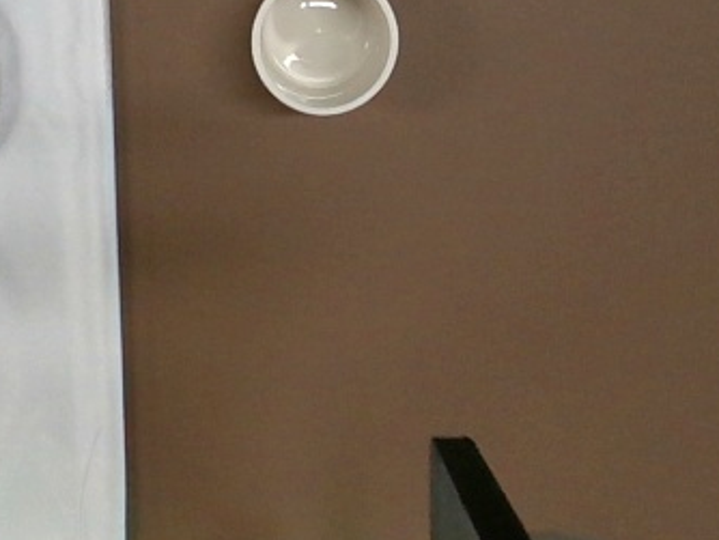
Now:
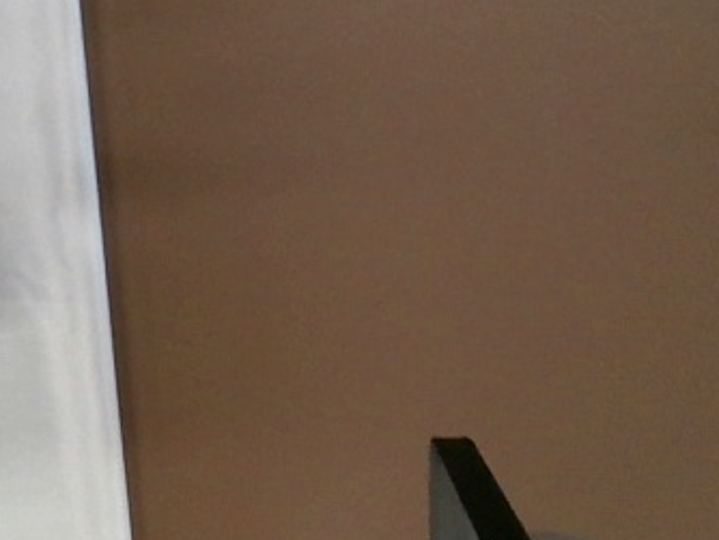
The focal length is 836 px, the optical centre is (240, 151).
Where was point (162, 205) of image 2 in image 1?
[164, 46]
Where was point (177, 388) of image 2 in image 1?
[168, 214]
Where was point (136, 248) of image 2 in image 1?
[140, 84]
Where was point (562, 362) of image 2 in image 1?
[504, 205]
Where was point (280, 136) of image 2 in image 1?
out of view
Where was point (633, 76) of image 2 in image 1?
out of view
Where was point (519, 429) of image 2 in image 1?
[466, 266]
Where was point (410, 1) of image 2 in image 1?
out of view
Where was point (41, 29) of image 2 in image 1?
out of view
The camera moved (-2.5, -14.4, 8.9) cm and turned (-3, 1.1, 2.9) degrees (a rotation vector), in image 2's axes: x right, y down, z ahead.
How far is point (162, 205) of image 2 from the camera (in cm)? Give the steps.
Same point in image 1: (164, 46)
Lens distortion: small
With the camera's turn undone = (164, 46) rotated by (3, -1.1, -2.9) degrees = (141, 5)
Parallax in y = 5 - 205 = -200 px
Pixels from centre = 5 - 151 = -146 px
Depth = (focal length * move down - pixels from centre * move ahead) / parallax = (836 * (-14.4) - (-146) * 8.9) / (-200) = (-12038.4 - (-1299.4)) / (-200) = -10739 / (-200) = 53.7 cm
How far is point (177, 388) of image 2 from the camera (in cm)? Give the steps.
Same point in image 1: (168, 214)
Lens distortion: small
With the camera's turn undone = (168, 214) rotated by (3, -1.1, -2.9) degrees = (154, 174)
Parallax in y = 174 - 388 = -214 px
Pixels from centre = 174 - 151 = 23 px
Depth = (focal length * move down - pixels from centre * move ahead) / parallax = (836 * (-14.4) - 23 * 8.9) / (-214) = (-12038.4 - 204.7) / (-214) = -12243.1 / (-214) = 57.2 cm
